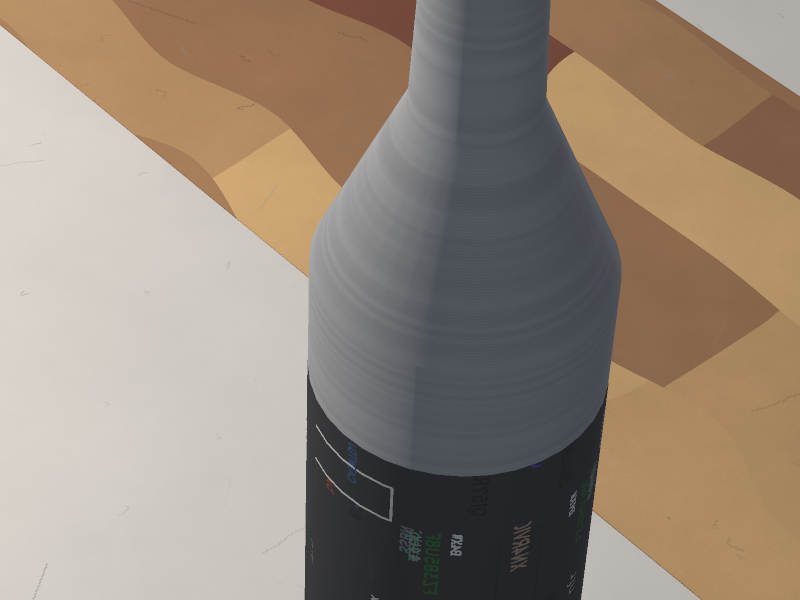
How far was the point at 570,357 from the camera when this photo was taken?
2.046 feet

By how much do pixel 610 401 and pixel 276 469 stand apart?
0.113 metres

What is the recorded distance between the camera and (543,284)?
2.007 feet

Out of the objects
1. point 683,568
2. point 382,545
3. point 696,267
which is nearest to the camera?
point 382,545

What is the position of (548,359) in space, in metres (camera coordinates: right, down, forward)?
(0.035, 0.014, 0.619)

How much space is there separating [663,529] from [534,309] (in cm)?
23.1

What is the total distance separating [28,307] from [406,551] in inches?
10.45

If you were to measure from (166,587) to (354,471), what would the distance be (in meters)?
0.168

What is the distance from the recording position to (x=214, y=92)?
970 mm

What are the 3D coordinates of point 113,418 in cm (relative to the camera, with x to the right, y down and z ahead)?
(-9.3, 3.8, 85.3)

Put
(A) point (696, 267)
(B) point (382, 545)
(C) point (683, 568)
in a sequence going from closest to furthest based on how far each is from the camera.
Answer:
(B) point (382, 545), (C) point (683, 568), (A) point (696, 267)

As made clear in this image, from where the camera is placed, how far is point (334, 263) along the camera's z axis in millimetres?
626

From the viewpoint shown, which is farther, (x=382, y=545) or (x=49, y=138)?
(x=49, y=138)

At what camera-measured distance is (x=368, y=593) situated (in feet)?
2.236

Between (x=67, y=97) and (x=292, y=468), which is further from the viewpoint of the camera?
(x=67, y=97)

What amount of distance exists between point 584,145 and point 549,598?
0.299 meters

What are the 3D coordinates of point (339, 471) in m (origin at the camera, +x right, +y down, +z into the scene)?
(-0.015, 0.043, 0.659)

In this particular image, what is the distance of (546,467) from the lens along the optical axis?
2.124ft

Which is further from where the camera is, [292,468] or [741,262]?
[741,262]

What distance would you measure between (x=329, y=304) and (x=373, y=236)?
0.023 m

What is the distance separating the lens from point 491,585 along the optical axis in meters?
0.671

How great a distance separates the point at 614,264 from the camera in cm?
63.5

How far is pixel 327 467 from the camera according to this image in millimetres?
665
